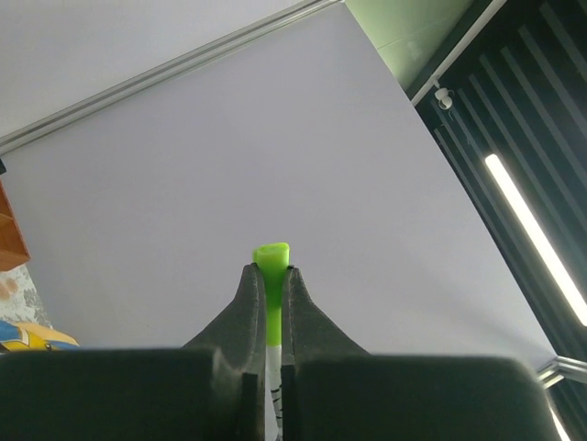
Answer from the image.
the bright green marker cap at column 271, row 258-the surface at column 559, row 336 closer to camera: the bright green marker cap at column 271, row 258
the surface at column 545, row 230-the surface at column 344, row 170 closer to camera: the surface at column 344, row 170
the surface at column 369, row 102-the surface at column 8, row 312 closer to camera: the surface at column 8, row 312
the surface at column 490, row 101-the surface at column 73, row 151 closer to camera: the surface at column 73, row 151
